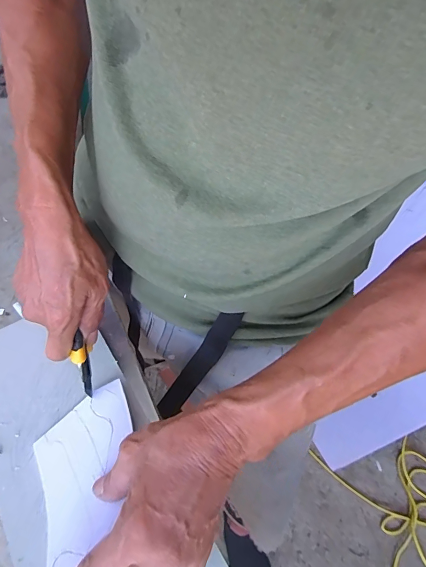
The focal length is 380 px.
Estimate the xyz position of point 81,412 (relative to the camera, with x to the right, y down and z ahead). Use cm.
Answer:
(-12.2, 11.8, 34.6)

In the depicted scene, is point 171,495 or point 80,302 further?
point 80,302

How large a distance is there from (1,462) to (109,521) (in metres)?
0.109

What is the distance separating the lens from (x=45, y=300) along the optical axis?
0.298m

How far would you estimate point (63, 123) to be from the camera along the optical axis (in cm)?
29.8

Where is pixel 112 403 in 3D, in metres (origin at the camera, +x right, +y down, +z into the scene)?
(-0.094, 0.111, 0.350)

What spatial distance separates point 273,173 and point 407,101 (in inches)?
2.80

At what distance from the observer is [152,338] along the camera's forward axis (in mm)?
438

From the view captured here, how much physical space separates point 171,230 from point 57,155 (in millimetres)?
116

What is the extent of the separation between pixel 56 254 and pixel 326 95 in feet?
0.723

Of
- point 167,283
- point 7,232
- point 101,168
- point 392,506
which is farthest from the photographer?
point 392,506

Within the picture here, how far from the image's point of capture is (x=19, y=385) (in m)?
0.360

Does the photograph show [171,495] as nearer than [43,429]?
Yes

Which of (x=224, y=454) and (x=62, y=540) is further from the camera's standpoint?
(x=62, y=540)

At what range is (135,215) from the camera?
0.925ft

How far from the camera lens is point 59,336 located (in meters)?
0.309

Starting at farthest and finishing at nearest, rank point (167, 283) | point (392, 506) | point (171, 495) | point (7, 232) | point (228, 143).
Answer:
point (392, 506)
point (7, 232)
point (167, 283)
point (171, 495)
point (228, 143)

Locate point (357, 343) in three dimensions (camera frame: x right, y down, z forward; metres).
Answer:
(0.093, 0.038, 0.259)

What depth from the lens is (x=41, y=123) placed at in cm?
28.2

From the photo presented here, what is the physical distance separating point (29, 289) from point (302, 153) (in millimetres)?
236

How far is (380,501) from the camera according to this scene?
1.046 m

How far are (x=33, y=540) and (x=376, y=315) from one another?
0.312 metres

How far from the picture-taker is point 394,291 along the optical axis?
0.267m
